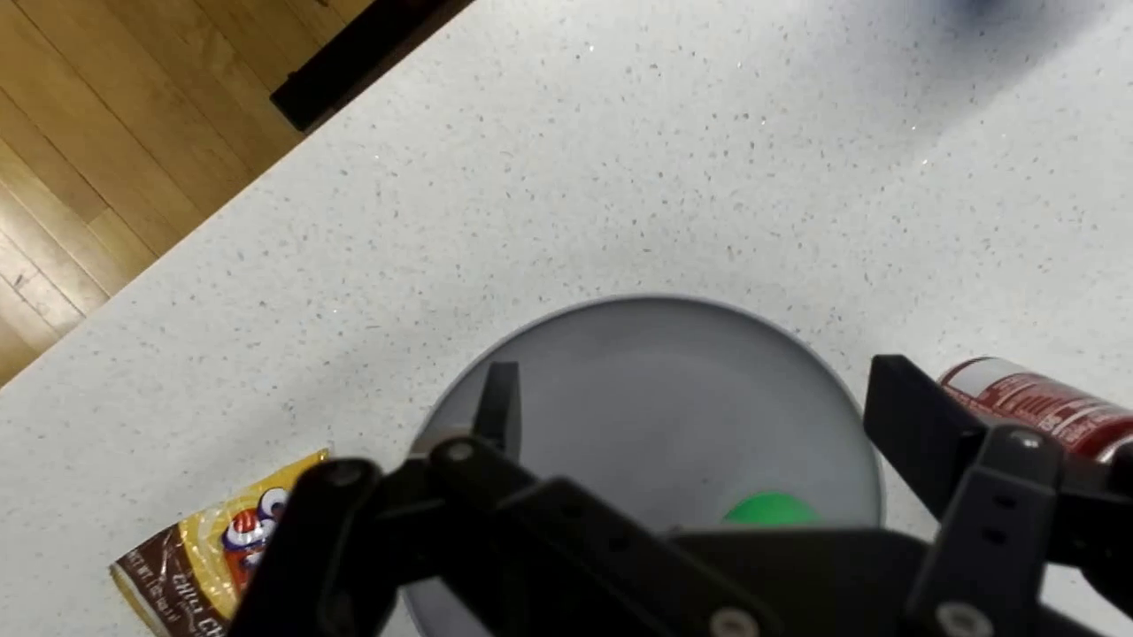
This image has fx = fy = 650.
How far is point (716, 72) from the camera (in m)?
0.315
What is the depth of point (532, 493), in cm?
9.5
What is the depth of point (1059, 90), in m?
0.326
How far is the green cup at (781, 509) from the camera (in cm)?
36.0
